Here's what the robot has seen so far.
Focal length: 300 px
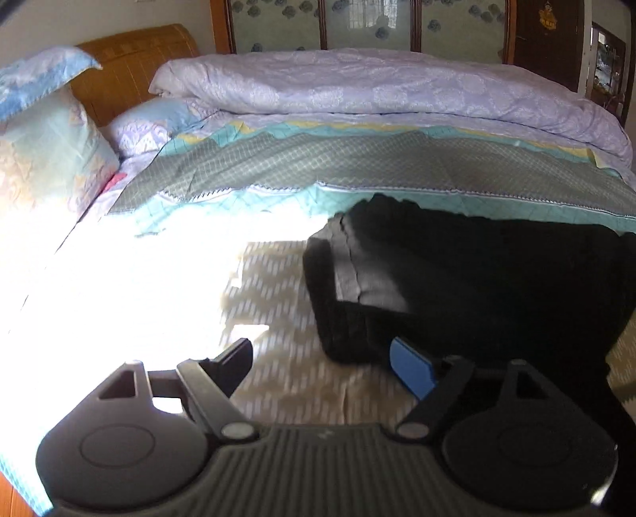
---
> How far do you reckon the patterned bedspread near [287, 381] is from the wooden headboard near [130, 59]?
Around 1338 millimeters
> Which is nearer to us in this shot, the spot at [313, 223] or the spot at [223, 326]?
The spot at [223, 326]
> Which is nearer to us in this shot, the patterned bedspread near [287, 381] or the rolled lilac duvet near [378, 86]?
The patterned bedspread
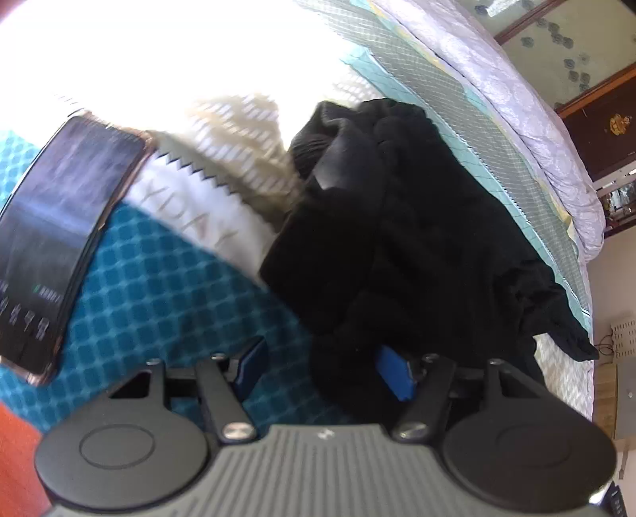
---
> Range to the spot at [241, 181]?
Around 188 millimeters
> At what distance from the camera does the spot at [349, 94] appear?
Around 296 millimeters
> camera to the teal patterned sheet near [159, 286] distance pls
Around 140 millimeters
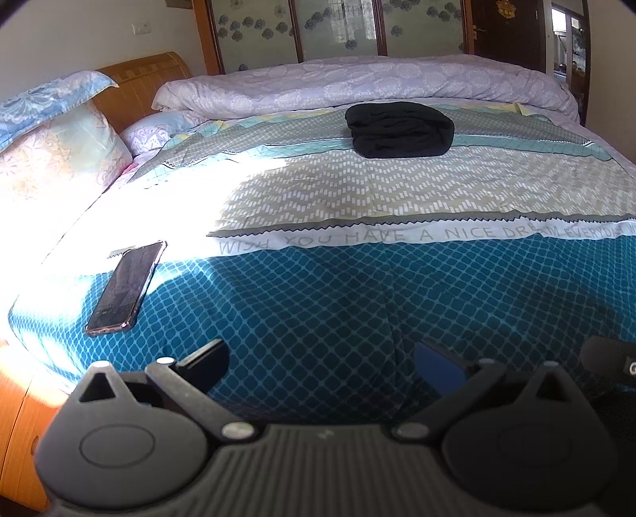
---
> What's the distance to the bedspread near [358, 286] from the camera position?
Around 267 millimeters
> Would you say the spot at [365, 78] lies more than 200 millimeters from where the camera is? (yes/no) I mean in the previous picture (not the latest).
Yes
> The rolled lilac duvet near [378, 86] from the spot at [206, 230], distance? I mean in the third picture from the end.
Around 693 millimeters
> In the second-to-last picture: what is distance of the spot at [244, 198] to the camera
Around 186 millimeters
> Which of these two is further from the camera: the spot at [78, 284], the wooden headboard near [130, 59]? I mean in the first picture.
The wooden headboard near [130, 59]
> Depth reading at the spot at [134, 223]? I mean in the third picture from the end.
Around 412 millimeters
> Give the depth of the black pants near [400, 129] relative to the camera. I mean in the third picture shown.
Around 486 millimeters
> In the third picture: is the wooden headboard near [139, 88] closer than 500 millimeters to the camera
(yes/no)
No
